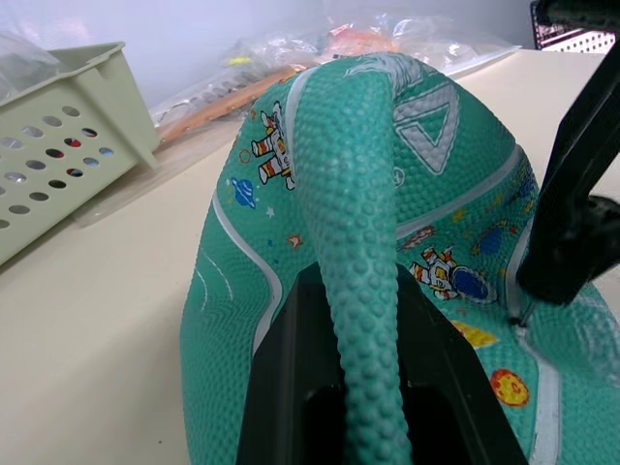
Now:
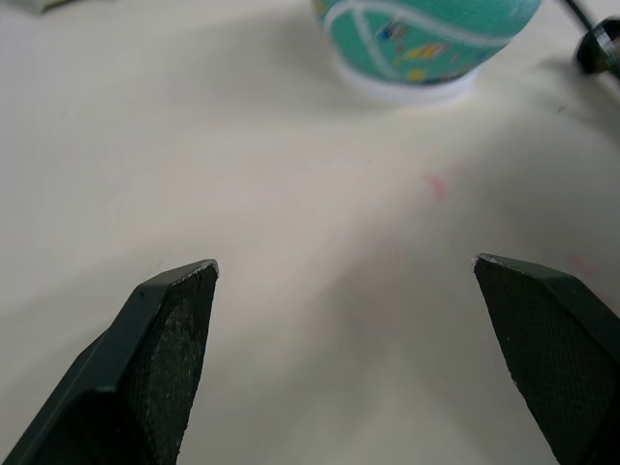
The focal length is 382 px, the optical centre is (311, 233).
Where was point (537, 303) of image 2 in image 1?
on the gripper
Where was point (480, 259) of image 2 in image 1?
on the gripper
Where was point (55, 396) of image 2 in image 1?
on the gripper
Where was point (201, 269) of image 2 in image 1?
on the gripper
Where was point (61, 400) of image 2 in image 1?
on the gripper
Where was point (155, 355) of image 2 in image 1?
on the gripper
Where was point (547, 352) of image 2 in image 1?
on the gripper
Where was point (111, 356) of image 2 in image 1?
on the gripper
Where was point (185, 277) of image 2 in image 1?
on the gripper
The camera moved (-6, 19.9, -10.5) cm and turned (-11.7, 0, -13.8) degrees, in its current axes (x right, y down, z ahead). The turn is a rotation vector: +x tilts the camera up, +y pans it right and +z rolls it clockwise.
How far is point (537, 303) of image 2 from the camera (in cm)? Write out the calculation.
Match in image 1: it moves with the camera, so can't triangulate
Depth ≈ 7.5 cm
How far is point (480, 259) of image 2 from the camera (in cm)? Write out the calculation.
Match in image 1: it moves with the camera, so can't triangulate
Depth ≈ 10.2 cm
